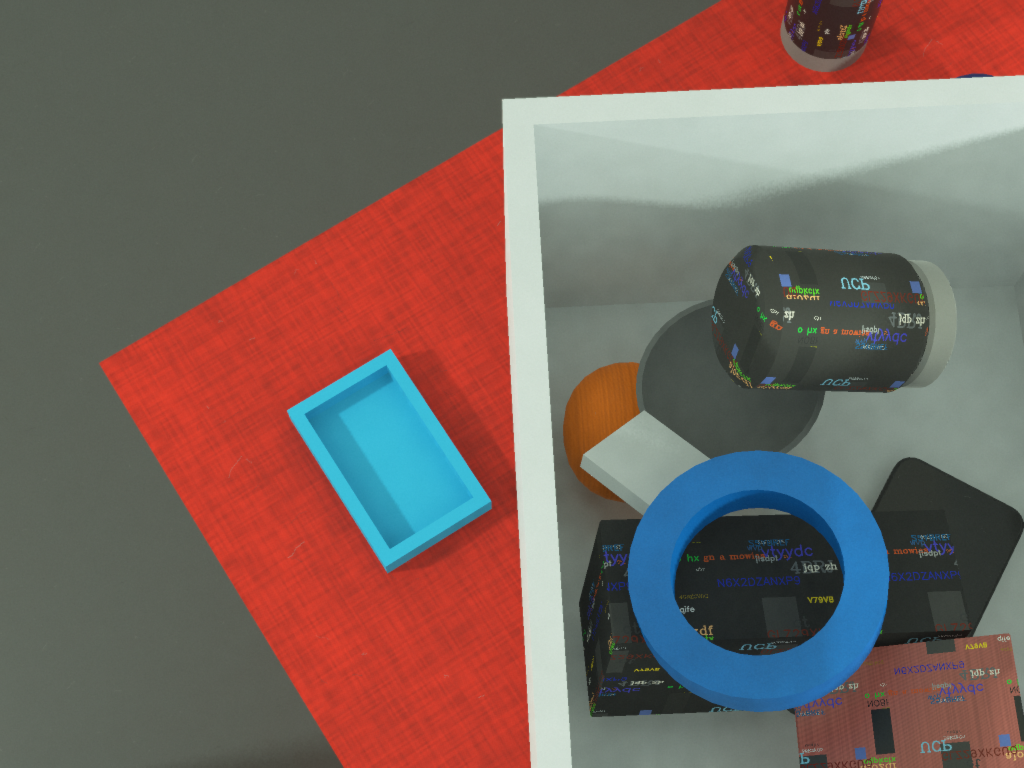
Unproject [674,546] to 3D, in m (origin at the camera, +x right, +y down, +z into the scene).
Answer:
(0.072, 0.072, 0.746)

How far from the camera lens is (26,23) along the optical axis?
5.814 ft

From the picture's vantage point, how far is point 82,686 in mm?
1539

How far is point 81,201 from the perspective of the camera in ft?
5.59

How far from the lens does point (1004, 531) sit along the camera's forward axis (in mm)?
891

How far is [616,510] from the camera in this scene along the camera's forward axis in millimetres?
904

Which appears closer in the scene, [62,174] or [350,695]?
[350,695]

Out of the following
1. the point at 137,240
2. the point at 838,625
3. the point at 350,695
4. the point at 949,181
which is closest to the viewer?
the point at 838,625

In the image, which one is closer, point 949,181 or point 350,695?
point 949,181

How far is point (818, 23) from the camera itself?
3.121 ft

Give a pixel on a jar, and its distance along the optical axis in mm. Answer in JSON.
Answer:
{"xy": [832, 320], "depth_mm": 758}

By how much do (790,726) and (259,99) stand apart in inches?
42.31

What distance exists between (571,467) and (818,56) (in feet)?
0.98

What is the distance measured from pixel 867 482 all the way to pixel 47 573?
3.035 ft

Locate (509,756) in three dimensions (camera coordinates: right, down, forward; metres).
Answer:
(-0.001, 0.192, 0.864)

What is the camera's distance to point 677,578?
2.535 feet

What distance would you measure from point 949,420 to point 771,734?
0.659ft

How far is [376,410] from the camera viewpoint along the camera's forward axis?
3.031ft
